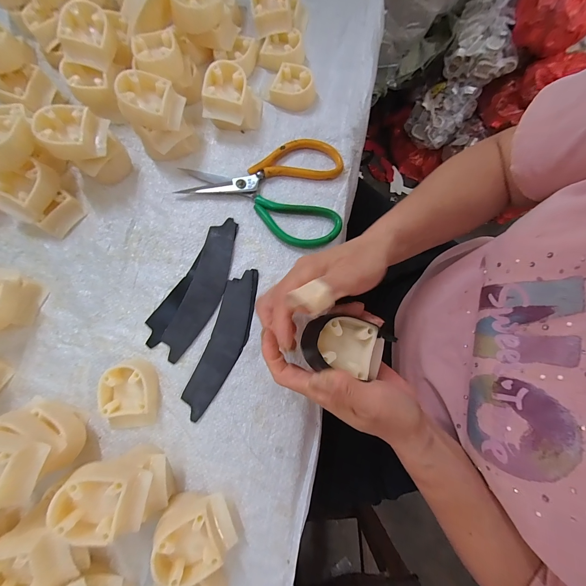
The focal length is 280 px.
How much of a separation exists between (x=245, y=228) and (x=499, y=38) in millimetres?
1076

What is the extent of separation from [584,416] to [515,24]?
1174 mm

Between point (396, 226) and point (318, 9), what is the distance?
1.194 feet

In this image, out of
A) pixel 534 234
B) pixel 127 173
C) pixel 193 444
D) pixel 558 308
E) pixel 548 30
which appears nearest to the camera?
pixel 558 308

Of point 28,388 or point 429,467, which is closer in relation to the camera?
point 429,467

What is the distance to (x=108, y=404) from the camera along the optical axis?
26.0 centimetres

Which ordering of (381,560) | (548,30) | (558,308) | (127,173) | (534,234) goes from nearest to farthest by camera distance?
1. (558,308)
2. (534,234)
3. (127,173)
4. (381,560)
5. (548,30)

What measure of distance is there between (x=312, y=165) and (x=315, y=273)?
19.1 centimetres

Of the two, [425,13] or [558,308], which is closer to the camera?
[558,308]

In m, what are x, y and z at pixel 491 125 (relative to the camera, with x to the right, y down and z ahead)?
(0.661, -0.557, 0.916)

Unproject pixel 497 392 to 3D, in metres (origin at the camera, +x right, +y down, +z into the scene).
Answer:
(0.147, 0.071, 0.197)

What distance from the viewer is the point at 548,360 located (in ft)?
0.591

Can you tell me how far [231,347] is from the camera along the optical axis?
285 mm

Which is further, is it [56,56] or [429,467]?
[56,56]

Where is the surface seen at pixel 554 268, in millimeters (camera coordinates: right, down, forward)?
(175, -16, 184)

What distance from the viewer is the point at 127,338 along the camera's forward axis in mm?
286

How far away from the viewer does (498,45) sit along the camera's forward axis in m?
0.813

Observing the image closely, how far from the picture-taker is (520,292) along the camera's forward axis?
0.200 meters

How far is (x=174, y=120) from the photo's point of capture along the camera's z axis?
0.289 meters

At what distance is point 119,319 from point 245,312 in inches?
5.22

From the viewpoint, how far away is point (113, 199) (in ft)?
1.040

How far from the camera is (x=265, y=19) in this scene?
0.336m

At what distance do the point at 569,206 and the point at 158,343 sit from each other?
36.3cm
